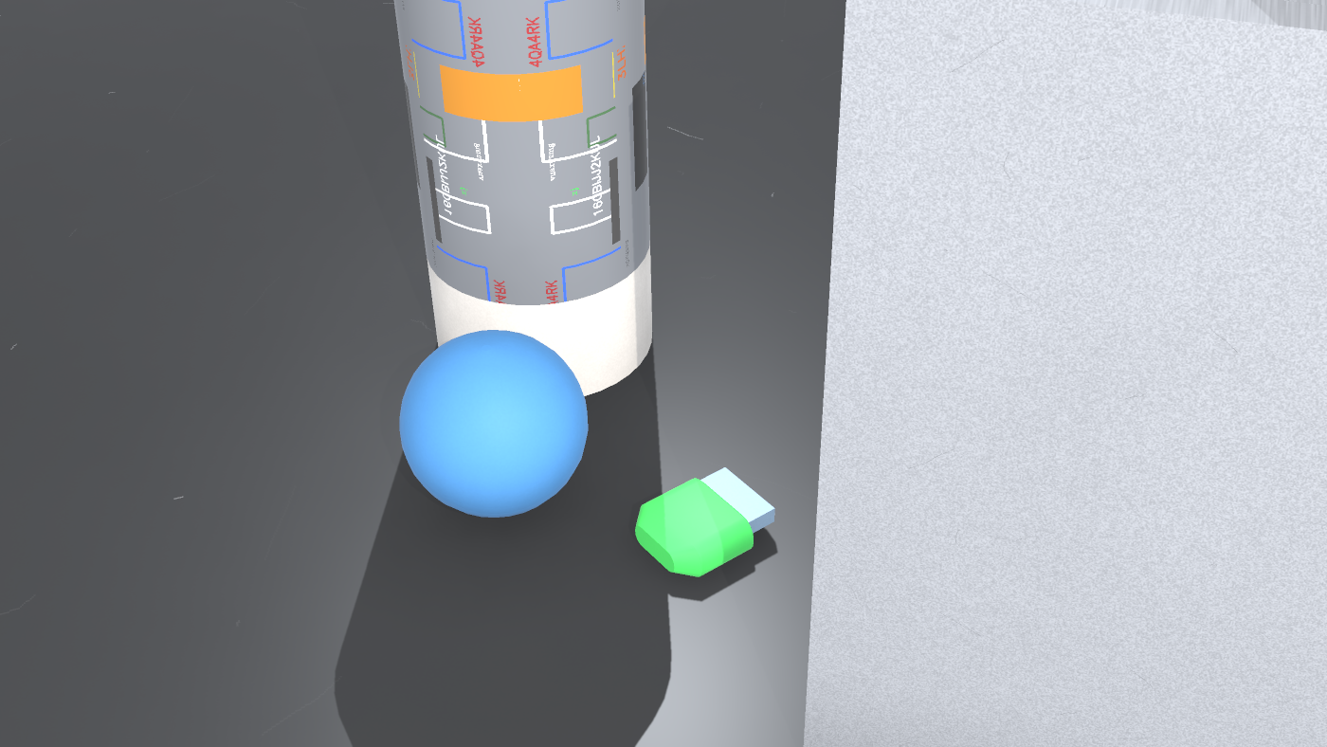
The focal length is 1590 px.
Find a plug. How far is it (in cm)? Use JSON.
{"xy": [702, 523], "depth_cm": 47.0}
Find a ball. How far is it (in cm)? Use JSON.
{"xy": [493, 423], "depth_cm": 45.5}
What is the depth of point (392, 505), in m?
0.497
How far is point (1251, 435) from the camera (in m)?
0.313
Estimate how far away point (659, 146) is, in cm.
67.3
